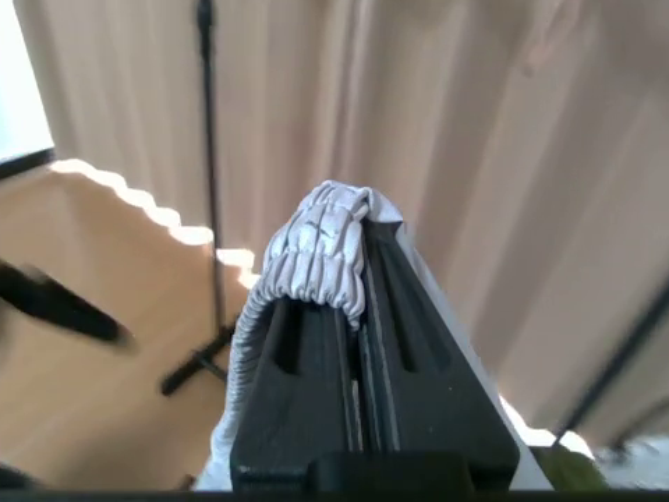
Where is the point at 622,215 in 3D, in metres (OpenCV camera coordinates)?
(0.485, -0.060, 0.785)

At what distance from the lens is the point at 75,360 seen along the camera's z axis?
3.583 ft

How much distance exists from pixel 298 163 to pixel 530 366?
69.5 cm

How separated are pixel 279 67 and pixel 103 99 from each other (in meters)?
0.632

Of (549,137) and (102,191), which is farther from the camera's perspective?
(102,191)

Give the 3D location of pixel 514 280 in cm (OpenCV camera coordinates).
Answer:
(36.8, 6.1, 94.6)

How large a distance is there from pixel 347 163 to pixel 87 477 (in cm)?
83.7

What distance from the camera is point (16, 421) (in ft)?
3.114

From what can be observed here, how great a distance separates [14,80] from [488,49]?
1570 mm

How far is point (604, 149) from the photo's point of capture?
0.742 meters

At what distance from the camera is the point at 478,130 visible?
81.4cm

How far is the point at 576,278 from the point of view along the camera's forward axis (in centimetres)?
88.3

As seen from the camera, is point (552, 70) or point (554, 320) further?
point (554, 320)

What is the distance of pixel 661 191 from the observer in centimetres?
73.8

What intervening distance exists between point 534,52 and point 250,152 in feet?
2.090

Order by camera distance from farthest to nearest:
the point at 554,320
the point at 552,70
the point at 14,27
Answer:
the point at 14,27
the point at 554,320
the point at 552,70

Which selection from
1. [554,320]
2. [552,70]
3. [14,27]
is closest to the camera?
[552,70]

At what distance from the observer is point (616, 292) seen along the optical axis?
86.4 cm

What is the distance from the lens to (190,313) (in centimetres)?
123.6

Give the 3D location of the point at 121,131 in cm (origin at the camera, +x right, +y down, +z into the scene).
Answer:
(-62.2, -34.8, 128.4)

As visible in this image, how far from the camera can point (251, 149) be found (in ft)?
3.526

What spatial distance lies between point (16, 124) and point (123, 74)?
2.418 ft

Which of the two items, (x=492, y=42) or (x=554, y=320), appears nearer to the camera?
(x=492, y=42)
